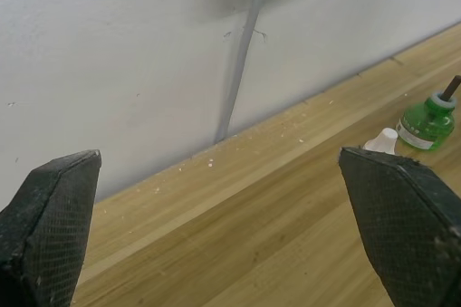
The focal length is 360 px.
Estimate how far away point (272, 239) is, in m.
0.275
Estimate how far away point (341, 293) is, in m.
0.246
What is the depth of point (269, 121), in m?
0.374
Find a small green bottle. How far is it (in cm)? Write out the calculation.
Position in the image: (427, 120)
Edges: (426, 100), (449, 134)
Span in pixels = sqrt((449 - 426)^2 + (134 - 100)^2) = 41 px
Real span ≈ 4.0 cm
Depth = focal length * real span / span in pixels = 360 * 4.0 / 41 = 35.1 cm
